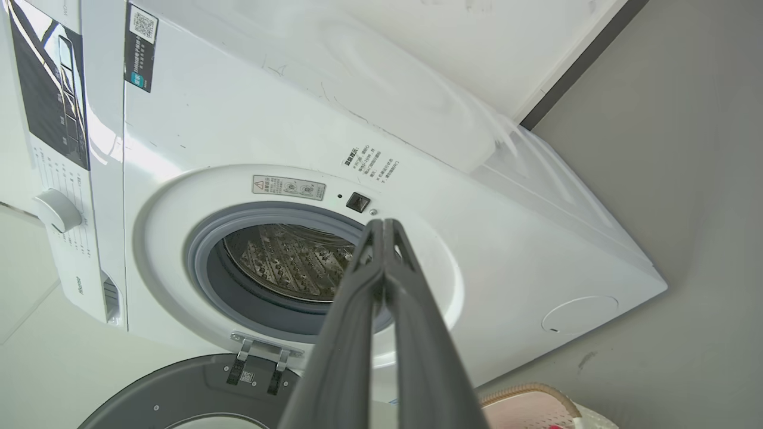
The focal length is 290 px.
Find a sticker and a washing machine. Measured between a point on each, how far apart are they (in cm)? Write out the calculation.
Sticker: pixel (266, 183), depth: about 33.3 cm
Washing machine: pixel (245, 128), depth: about 27.1 cm
Gap across the image: about 4.5 cm
Depth gap = 33.3 - 27.1 = 6.2 cm
Distance = sqrt(gap across the image^2 + depth gap^2) = sqrt(4.5^2 + 6.2^2) = 7.7 cm
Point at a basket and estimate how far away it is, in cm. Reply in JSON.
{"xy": [531, 406], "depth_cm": 43.9}
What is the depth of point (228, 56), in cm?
23.3
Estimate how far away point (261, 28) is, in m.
0.297
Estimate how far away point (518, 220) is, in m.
0.331
